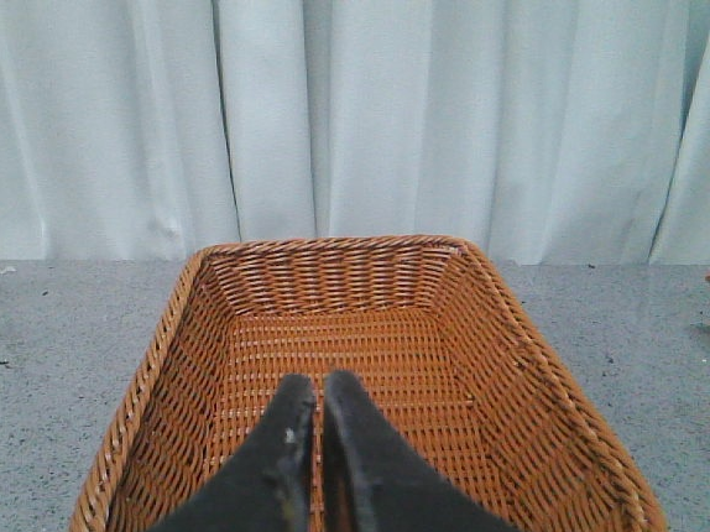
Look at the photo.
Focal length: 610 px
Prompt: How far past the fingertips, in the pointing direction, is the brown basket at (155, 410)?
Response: 7.5 inches

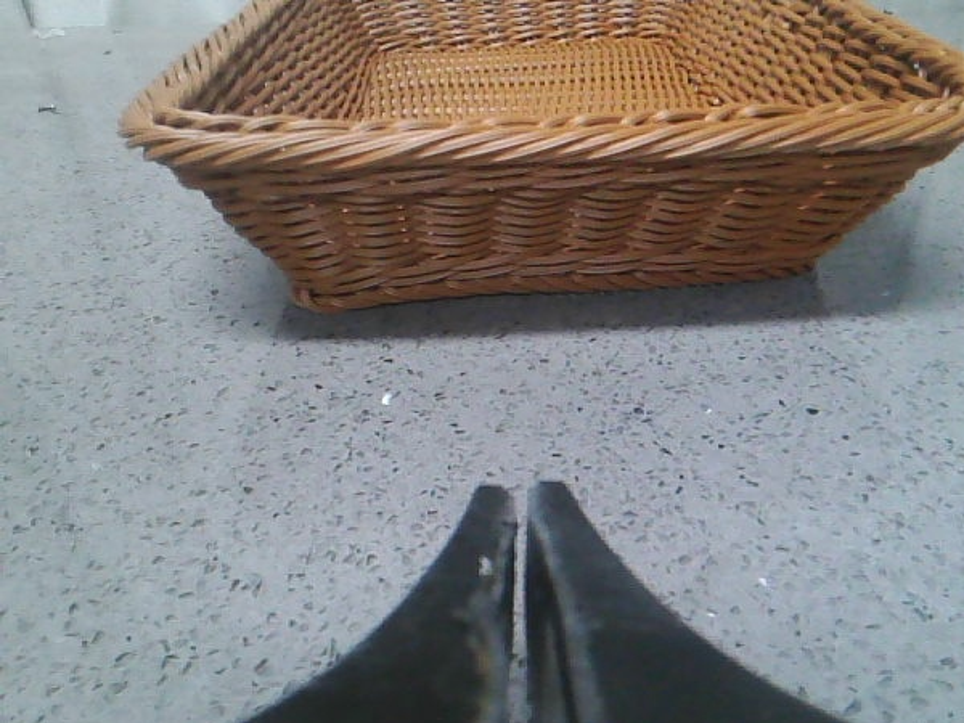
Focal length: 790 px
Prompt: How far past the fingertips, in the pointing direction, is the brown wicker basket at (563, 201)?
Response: 4.8 inches

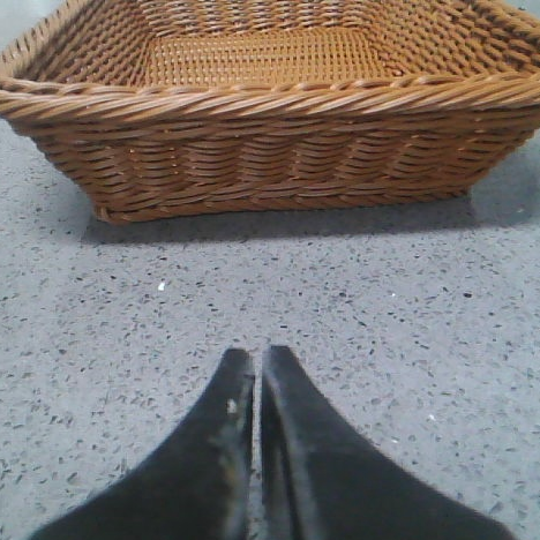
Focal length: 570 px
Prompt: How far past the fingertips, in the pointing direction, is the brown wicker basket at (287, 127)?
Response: 4.5 inches

